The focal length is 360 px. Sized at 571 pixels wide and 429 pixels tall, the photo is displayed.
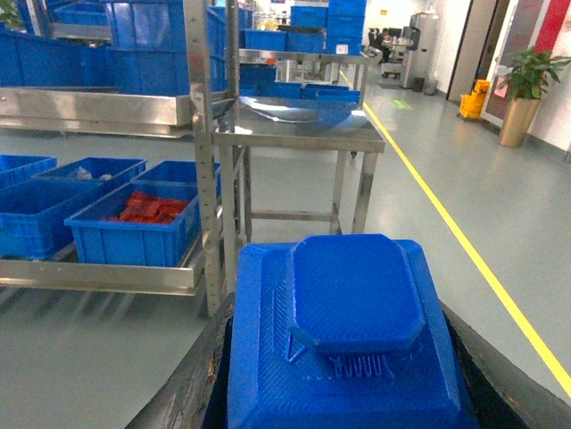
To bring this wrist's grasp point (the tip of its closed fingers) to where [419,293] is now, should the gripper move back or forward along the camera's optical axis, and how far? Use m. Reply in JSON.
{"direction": "back", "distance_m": 0.025}

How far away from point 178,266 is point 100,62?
3.059 feet

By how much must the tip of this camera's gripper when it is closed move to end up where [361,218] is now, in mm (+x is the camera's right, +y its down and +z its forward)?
(228, -42, 1174)

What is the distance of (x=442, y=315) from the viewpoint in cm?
7.6

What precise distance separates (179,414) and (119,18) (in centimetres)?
155.0

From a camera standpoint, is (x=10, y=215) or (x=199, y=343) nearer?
(x=199, y=343)

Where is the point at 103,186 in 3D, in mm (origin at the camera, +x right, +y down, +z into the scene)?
(-807, -160, 1525)

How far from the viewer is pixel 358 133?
3.916 feet

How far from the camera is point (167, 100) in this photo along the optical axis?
3.000 ft

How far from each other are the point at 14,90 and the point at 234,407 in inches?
45.51

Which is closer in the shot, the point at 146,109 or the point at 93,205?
the point at 146,109

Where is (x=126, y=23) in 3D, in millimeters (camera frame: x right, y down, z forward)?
(-598, -714, 1276)

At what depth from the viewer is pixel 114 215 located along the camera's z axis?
1402mm

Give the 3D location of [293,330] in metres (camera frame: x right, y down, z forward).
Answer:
(0.000, 0.019, 0.063)

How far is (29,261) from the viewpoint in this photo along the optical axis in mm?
1163

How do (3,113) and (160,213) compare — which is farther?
(160,213)

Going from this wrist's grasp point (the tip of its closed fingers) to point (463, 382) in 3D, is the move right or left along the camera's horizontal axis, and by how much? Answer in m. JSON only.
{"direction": "right", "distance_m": 0.023}

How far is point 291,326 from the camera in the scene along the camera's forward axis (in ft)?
0.208

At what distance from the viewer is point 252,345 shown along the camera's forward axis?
6.9 cm

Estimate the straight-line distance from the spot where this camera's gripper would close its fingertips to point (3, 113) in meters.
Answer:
1.163

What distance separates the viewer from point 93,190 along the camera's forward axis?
4.747 feet

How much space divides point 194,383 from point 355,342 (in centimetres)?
3.1

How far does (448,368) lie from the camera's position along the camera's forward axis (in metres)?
0.069

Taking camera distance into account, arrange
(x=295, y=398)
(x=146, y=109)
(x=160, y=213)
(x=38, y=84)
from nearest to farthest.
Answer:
(x=295, y=398) < (x=146, y=109) < (x=38, y=84) < (x=160, y=213)

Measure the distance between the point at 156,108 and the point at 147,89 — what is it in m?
0.528

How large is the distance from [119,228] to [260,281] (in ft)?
3.851

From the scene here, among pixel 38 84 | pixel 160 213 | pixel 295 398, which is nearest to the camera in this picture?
pixel 295 398
